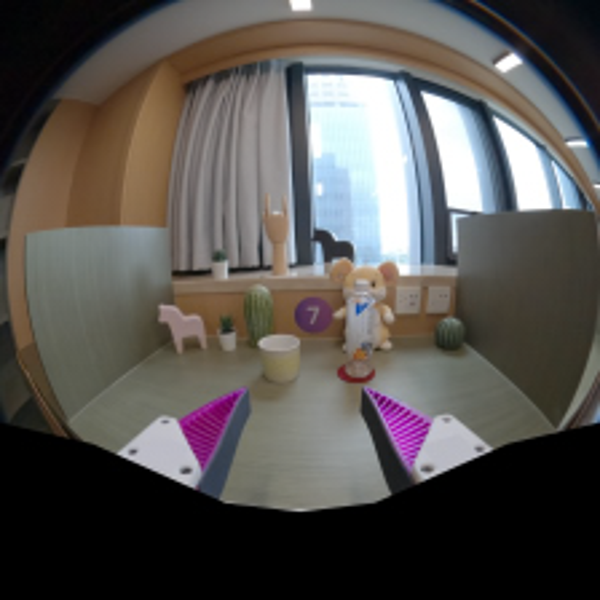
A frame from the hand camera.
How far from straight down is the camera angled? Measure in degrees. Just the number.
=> 77
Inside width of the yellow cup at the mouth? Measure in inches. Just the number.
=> 3.3
